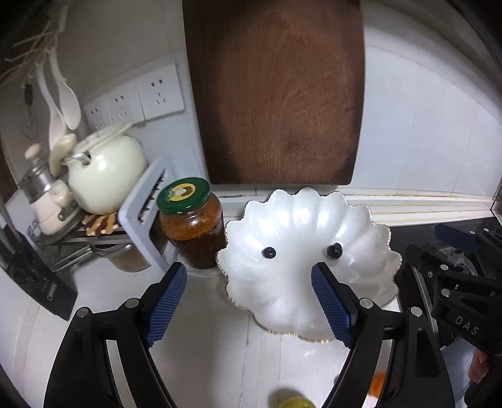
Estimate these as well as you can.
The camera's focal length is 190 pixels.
Hey, could you tell me where the cream teapot sits relative to the gripper camera? Give me x, y, z in mm, with the axes defined as x right, y down, z forward.
=> (-213, -60, 227)
how far is the green-lidded jar from the camera along each axis (x right, y down, z forward)? give three numbers in mm.
=> (-78, 14, 258)
